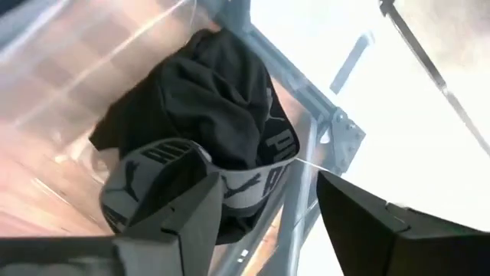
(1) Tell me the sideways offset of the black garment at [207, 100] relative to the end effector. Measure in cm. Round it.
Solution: 4 centimetres left or so.
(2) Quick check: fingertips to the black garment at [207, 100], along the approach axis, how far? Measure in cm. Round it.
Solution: 9 centimetres along the approach axis.
